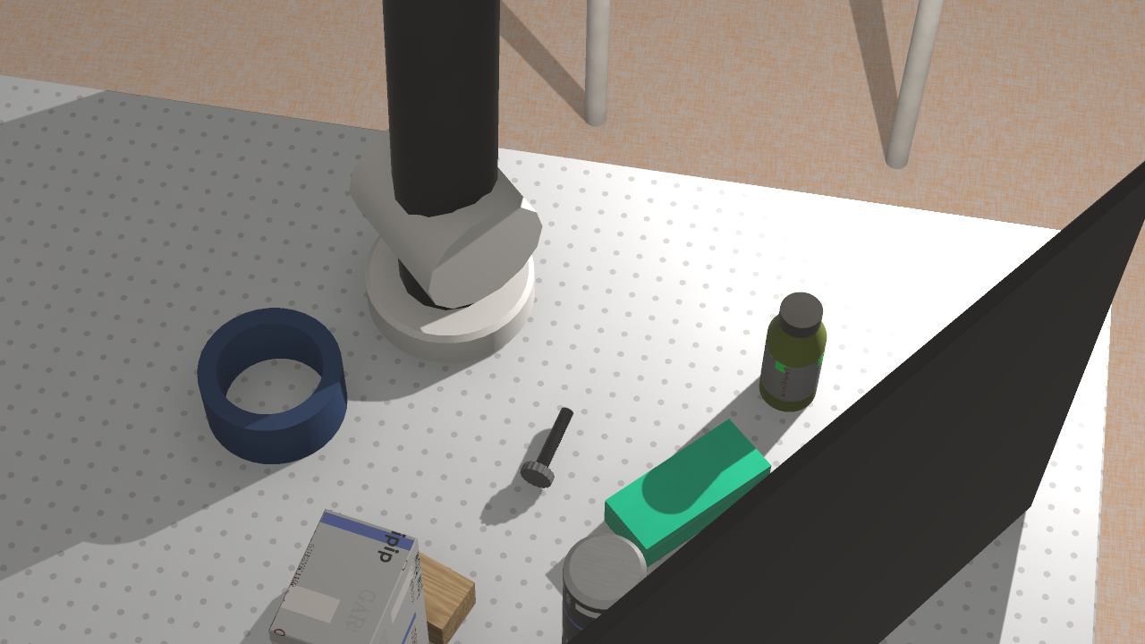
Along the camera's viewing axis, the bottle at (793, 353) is 1.52 meters out.
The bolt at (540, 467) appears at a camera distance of 1.52 meters.
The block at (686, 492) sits 1.51 meters from the camera.
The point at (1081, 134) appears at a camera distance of 2.72 meters.
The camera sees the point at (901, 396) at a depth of 1.01 meters.
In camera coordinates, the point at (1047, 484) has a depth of 1.55 meters.
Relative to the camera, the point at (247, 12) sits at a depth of 2.82 meters.
